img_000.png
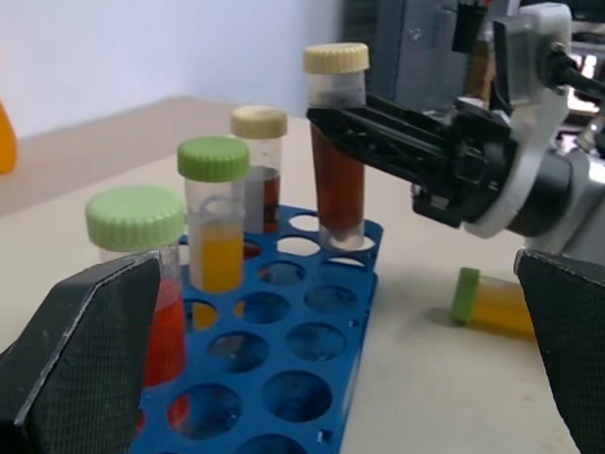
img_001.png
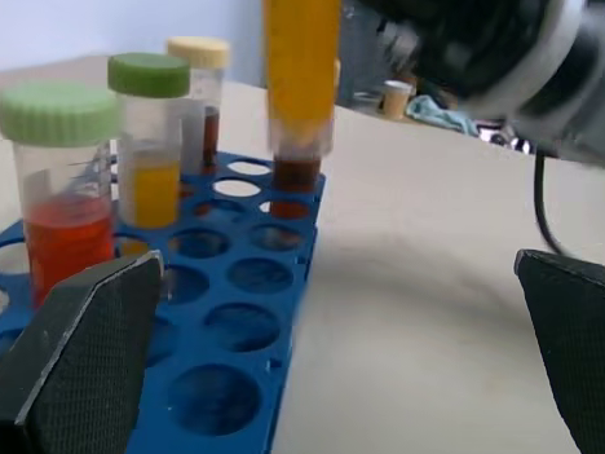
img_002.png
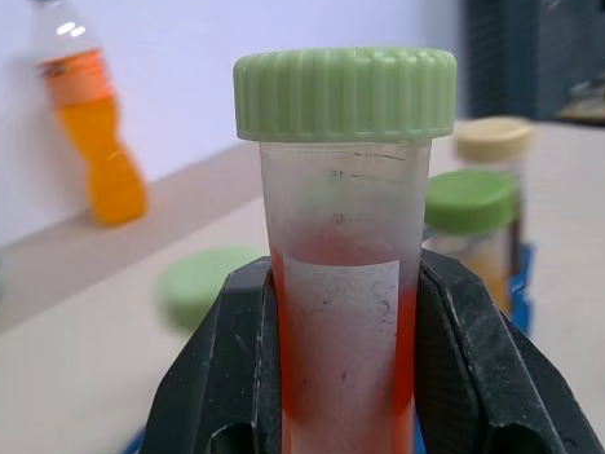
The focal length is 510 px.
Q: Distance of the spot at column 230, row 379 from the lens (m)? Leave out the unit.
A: 0.064
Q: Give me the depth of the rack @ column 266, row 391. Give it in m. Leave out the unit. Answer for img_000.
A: 0.205
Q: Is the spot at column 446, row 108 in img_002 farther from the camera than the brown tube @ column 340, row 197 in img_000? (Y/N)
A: N
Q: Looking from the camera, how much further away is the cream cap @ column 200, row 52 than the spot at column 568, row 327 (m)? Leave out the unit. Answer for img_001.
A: 0.181
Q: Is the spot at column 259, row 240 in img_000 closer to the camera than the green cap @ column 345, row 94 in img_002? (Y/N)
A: N
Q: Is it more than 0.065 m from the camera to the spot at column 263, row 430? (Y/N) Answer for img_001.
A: Y
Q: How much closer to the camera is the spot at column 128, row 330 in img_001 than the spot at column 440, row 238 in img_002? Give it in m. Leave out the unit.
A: 0.095
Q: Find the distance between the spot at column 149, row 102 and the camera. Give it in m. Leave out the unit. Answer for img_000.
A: 0.777
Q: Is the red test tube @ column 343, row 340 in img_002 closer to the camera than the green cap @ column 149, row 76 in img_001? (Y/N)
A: Y
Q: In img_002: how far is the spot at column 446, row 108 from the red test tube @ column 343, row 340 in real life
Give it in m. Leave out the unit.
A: 0.037
